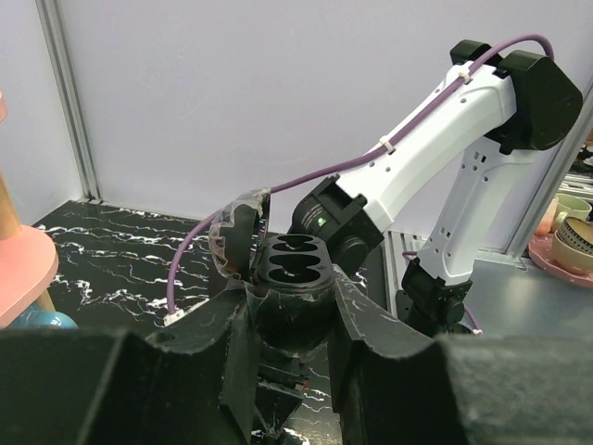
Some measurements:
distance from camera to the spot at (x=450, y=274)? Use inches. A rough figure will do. 19
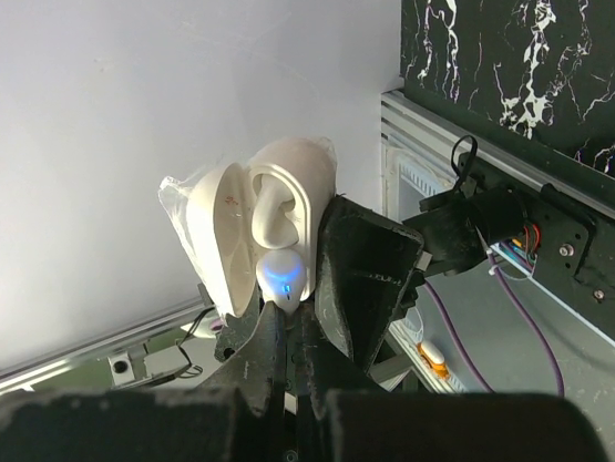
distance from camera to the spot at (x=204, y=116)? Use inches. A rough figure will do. 25
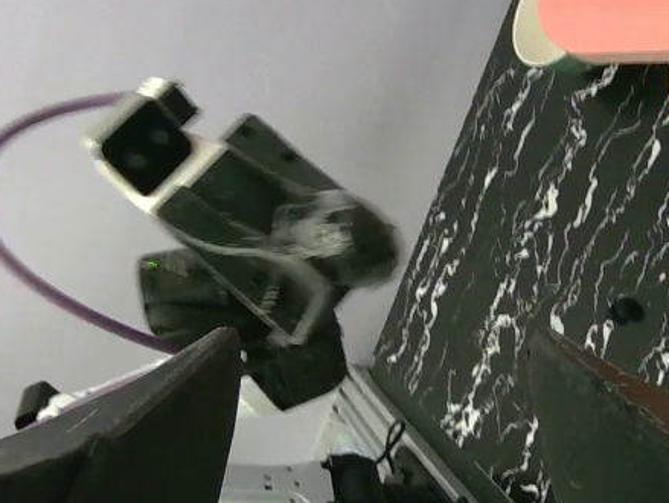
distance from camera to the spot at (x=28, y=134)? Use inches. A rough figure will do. 29
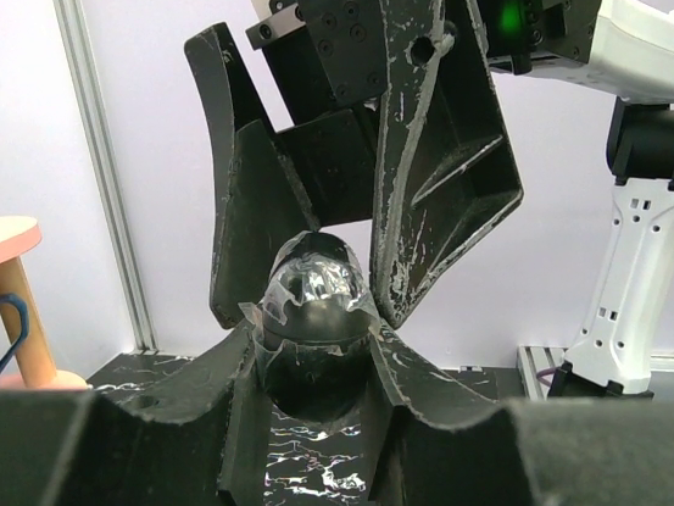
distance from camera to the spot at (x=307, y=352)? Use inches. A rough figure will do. 4
